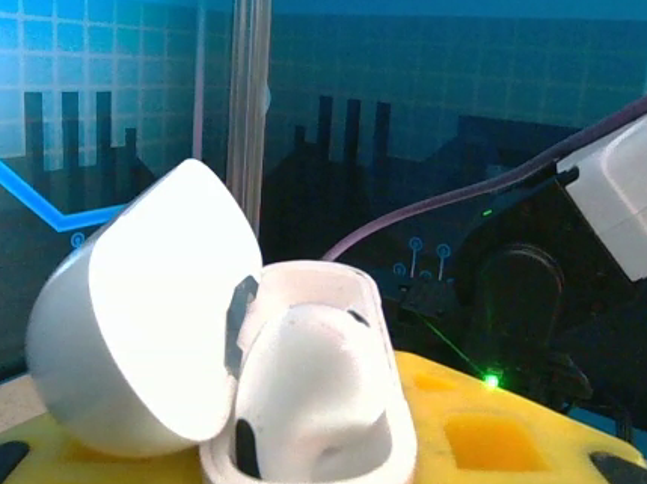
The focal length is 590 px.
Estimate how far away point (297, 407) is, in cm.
6.7
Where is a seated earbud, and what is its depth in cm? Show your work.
Pixel: (314, 383)
Edge pixels: (237, 393), (386, 393)
Size in the image = 386 - 237 = 149 px
Real size ≈ 1.8 cm
Depth = focal length · real size / size in the image = 590 · 1.8 / 149 = 7.1 cm
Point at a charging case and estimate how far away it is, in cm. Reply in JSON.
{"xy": [145, 323], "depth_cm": 6.3}
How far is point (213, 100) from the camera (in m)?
0.82
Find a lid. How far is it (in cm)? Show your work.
Pixel: (169, 266)
Edge pixels: (126, 209), (235, 373)
Size in the image = √((235 - 126)² + (373 - 209)²) = 197 px
Real size ≈ 2.4 cm
Depth = focal length · real size / size in the image = 590 · 2.4 / 197 = 7.2 cm
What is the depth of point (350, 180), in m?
0.78
